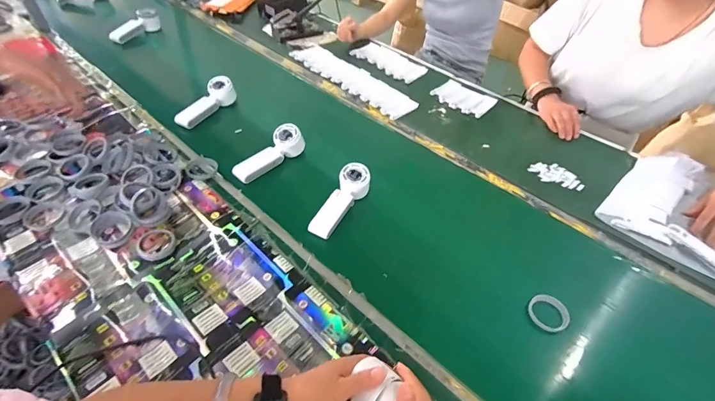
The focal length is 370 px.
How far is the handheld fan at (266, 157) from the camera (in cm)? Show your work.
Opposite edges: (231, 172), (302, 133)
Physical size ≈ 16.8 cm
Size in the image = √((302 − 231)² + (172 − 133)²) = 81 px
Depth = focal length × physical size / size in the image = 370 × 16.8 / 81 = 76.7 cm
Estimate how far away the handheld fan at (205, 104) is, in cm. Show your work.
Opposite edges: (173, 120), (233, 84)
Physical size ≈ 17.2 cm
Size in the image = √((233 − 173)² + (120 − 84)²) = 70 px
Depth = focal length × physical size / size in the image = 370 × 17.2 / 70 = 90.9 cm
